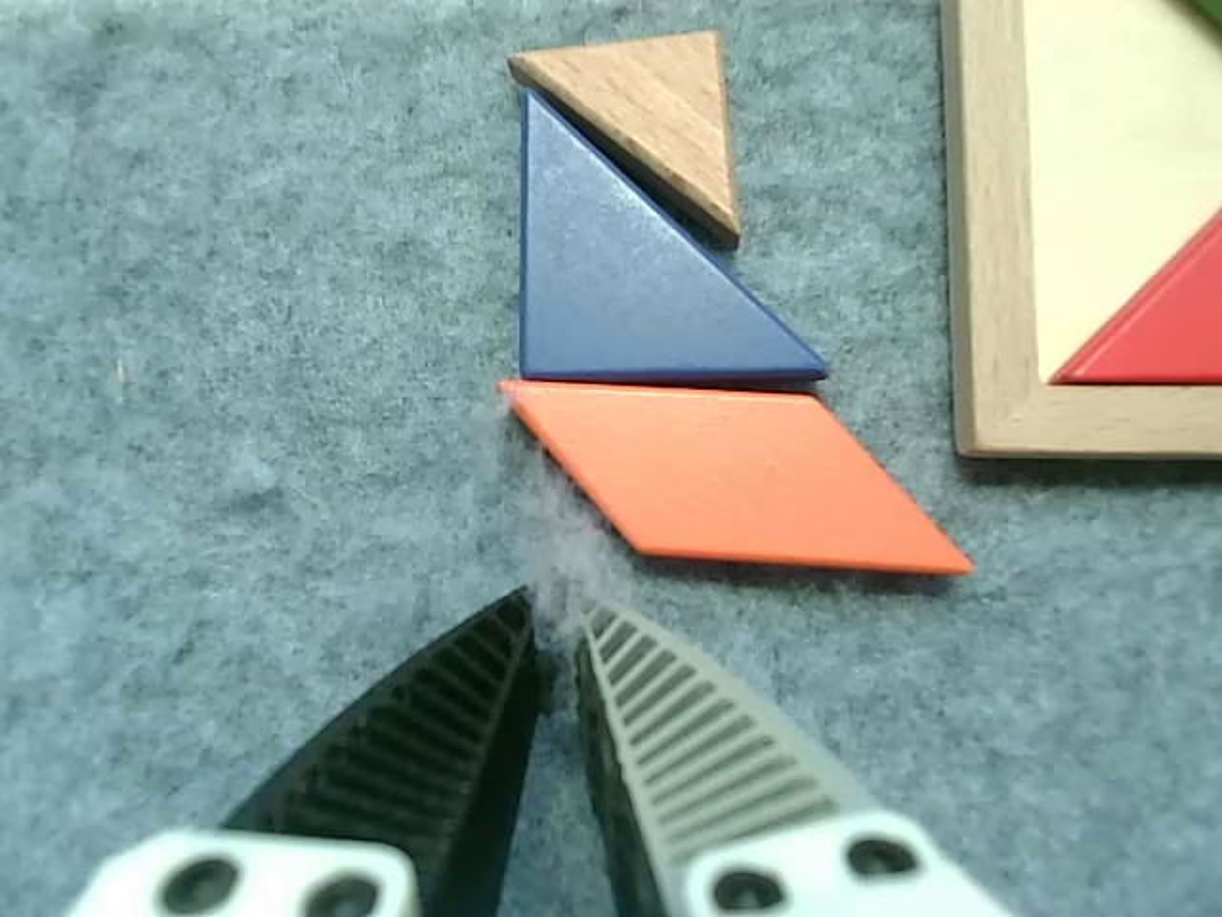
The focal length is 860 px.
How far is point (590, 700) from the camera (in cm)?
11.2
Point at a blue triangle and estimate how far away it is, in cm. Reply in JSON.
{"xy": [625, 300], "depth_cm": 13.0}
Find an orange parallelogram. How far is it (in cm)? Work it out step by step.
Location: (715, 476)
Opposite edges: (730, 558), (741, 392)
Span in pixels = sqrt((741 - 730)**2 + (558 - 392)**2) = 166 px
Physical span ~ 2.4 cm
Depth = focal length * physical span / span in pixels = 860 * 2.4 / 166 = 12.4 cm
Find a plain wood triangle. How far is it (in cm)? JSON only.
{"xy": [646, 96], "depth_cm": 13.3}
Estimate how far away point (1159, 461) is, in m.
0.132
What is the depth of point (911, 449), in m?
0.134
